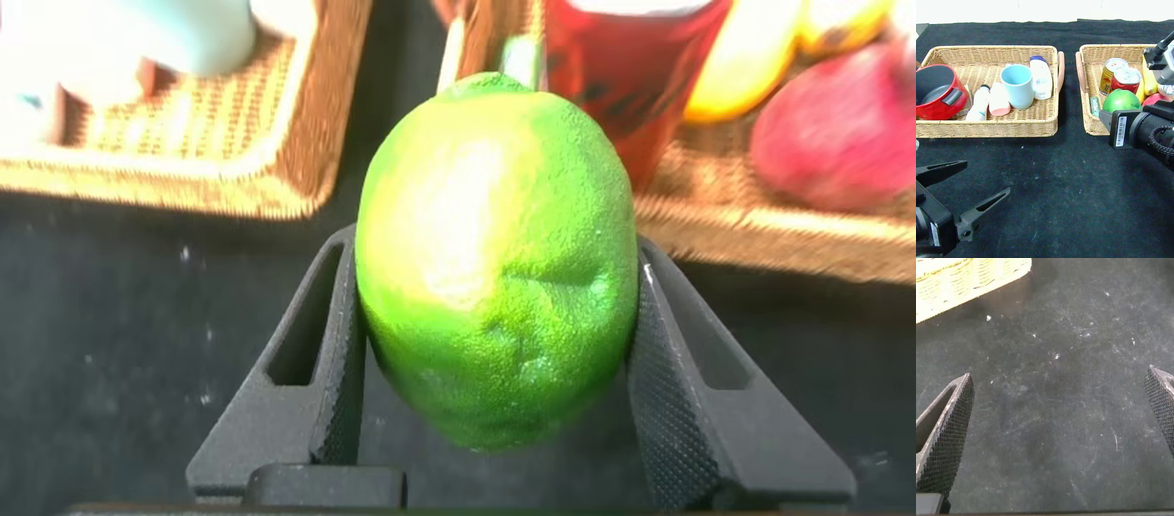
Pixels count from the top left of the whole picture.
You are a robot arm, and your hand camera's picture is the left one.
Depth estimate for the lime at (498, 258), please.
Somewhere near 8.6 cm.
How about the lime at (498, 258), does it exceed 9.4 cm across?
No.
